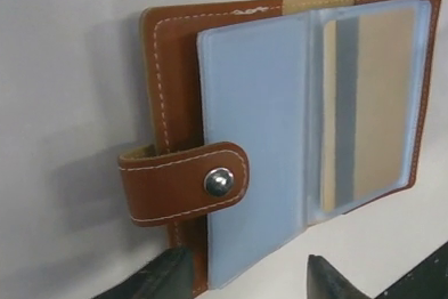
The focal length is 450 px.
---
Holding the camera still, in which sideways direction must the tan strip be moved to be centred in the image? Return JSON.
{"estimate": "left"}
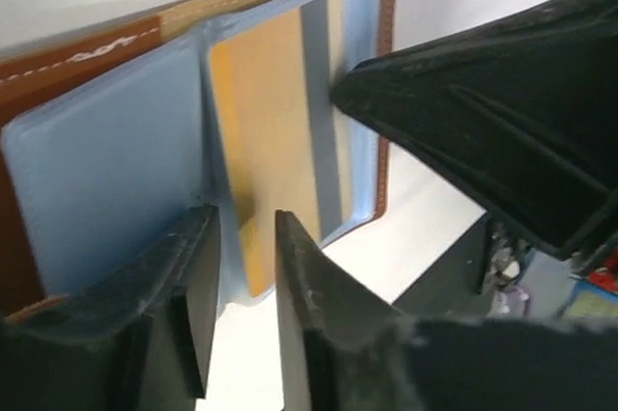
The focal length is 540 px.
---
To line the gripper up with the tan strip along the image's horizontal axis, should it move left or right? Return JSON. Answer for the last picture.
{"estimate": "left"}
